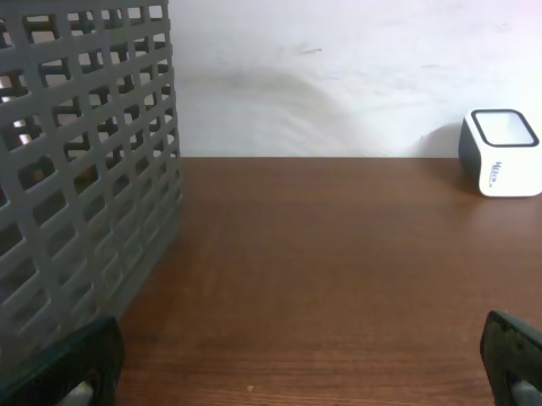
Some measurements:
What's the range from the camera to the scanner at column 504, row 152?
It's 442 mm away.
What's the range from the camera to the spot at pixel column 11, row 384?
It's 66 mm away.
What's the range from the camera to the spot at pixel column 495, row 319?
It's 86 mm away.
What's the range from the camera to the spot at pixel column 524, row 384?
It's 73 mm away.
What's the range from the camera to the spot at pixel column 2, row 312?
It's 201 mm away.
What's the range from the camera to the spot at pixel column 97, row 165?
It's 266 mm away.
